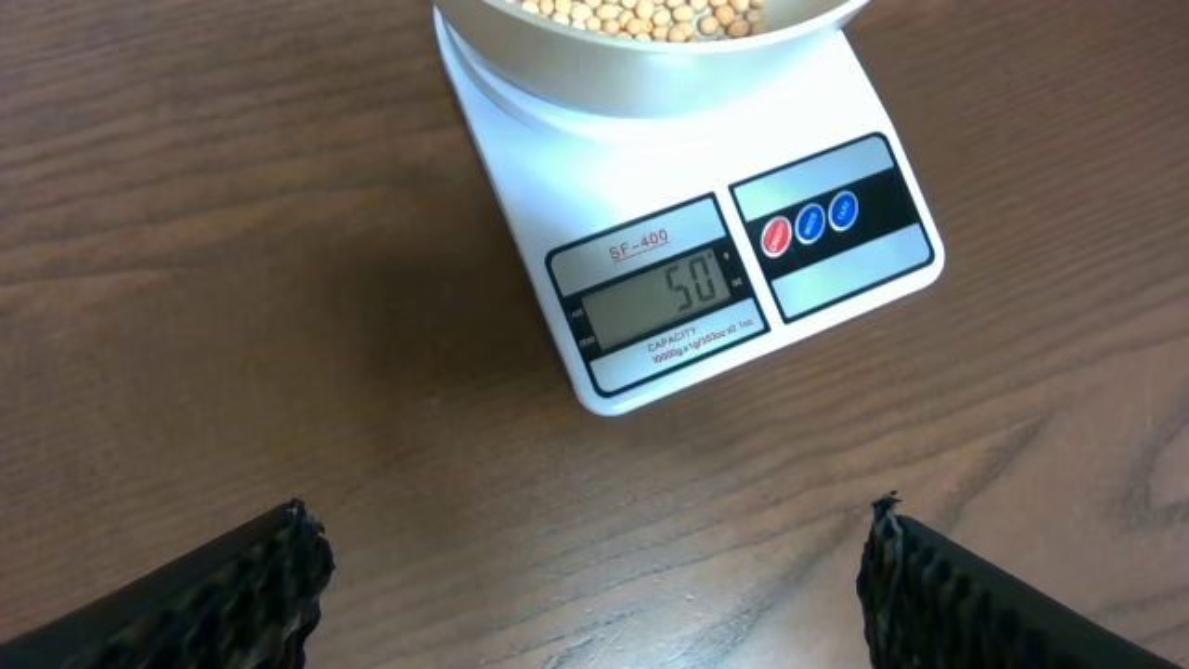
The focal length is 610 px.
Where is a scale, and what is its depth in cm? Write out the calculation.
Location: (725, 225)
Opposite edges: (508, 220), (867, 76)
Size in pixels = √((867 - 508)² + (220 - 76)²) = 387 px
Real size ≈ 15.1 cm
Distance = focal length · real size / size in pixels = 610 · 15.1 / 387 = 23.8 cm
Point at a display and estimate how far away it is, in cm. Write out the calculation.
Location: (679, 288)
Opposite edges: (590, 324), (721, 272)
Size in pixels = √((721 - 590)² + (324 - 272)²) = 141 px
Real size ≈ 5.1 cm
Distance = focal length · real size / size in pixels = 610 · 5.1 / 141 = 22.1 cm
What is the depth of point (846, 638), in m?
0.213
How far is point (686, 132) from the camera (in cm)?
21.7
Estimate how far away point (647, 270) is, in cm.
21.6
